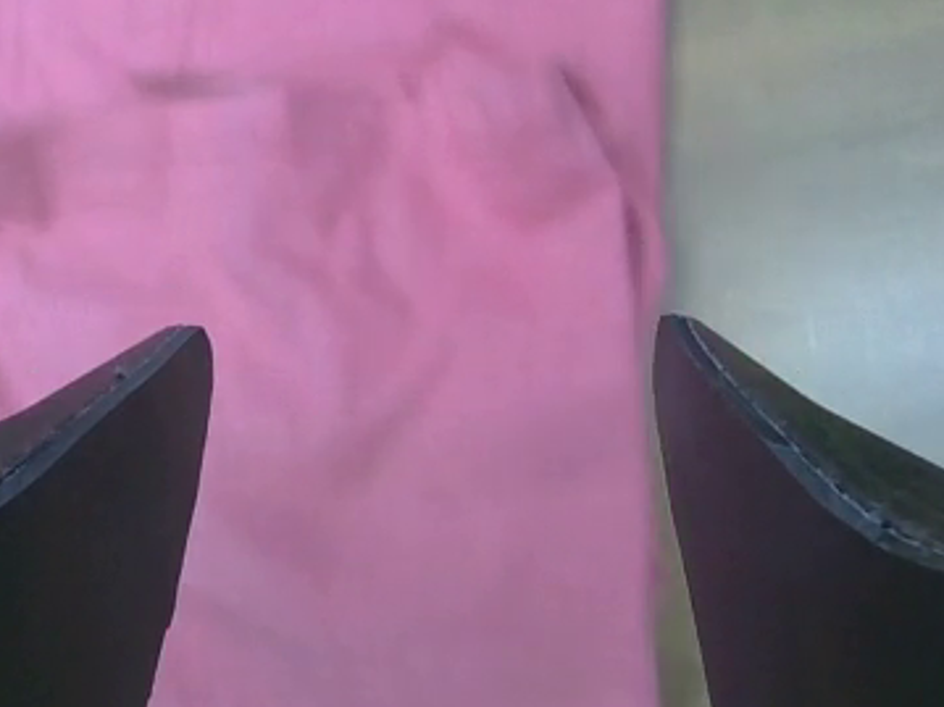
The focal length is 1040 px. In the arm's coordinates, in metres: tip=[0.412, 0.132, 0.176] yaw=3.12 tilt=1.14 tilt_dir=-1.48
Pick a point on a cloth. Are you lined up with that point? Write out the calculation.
Cloth: at (298, 80)
Spot straight below the gripper: (571, 411)
Error right in the picture ≈ -0.081 m
Error up in the picture ≈ 0.103 m
Picture right, in the arm's axes = (cos(yaw), sin(yaw)) = (cos(3.12), sin(3.12)) = (-1.000, 0.022)
Picture up, in the arm's axes = (-sin(yaw), cos(yaw)) = (-0.022, -1.000)
Move = error right * picture right + error up * picture up = -0.081 * (-1.000, 0.022) + 0.103 * (-0.022, -1.000) = (0.079, -0.105) m
Goal = tip + move = (0.412, 0.132) + (0.079, -0.105) = (0.491, 0.027) m
Distance to move = sqrt(0.079^2 + (-0.105)^2) = 0.131 m
Lined up (within 0.02 m)? 0.131 >= 0.02, so no
